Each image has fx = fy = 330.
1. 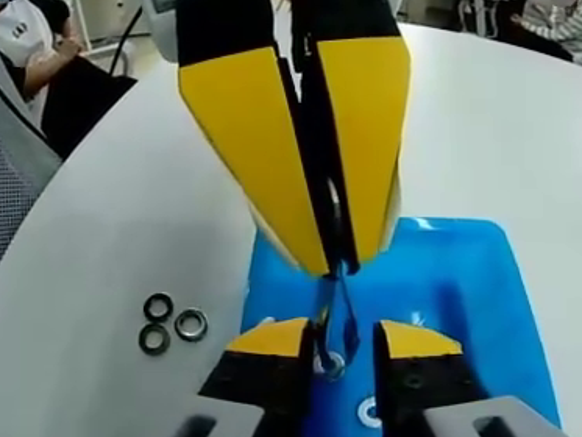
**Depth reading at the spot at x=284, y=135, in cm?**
Depth: 6.1 cm.

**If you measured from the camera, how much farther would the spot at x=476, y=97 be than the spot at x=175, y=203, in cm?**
Approximately 10.6 cm.

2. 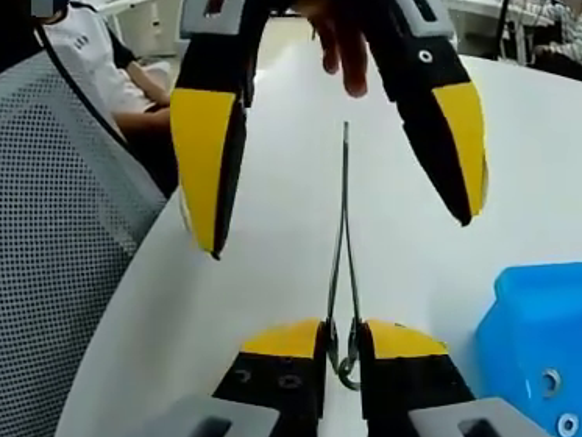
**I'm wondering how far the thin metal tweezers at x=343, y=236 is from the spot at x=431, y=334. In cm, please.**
9.2 cm or so.

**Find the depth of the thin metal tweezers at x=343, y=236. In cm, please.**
That's 23.0 cm.

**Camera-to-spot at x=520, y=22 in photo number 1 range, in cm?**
I'd estimate 141.4 cm.

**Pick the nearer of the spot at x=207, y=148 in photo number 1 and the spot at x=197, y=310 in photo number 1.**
That would be the spot at x=197, y=310 in photo number 1.

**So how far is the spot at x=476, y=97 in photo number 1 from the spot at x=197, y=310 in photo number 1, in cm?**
Straight line: 37.9 cm.

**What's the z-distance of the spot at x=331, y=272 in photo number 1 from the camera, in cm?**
It's roughly 6.5 cm from the lens.

